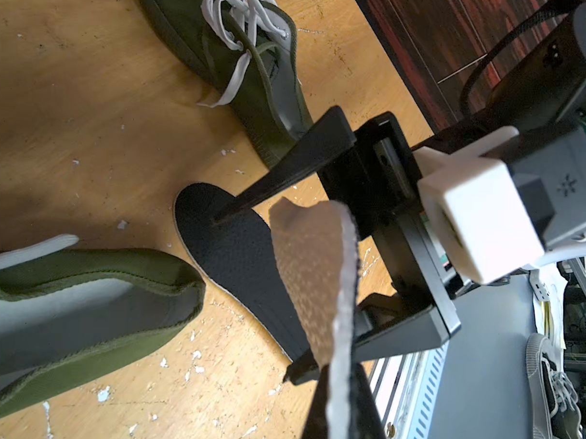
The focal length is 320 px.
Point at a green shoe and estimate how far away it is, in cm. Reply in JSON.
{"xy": [226, 31], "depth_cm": 29.1}
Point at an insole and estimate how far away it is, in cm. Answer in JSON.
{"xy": [229, 249], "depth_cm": 32.2}
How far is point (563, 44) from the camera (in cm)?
16.6
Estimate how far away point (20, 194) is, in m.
0.23
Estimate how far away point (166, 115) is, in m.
0.32
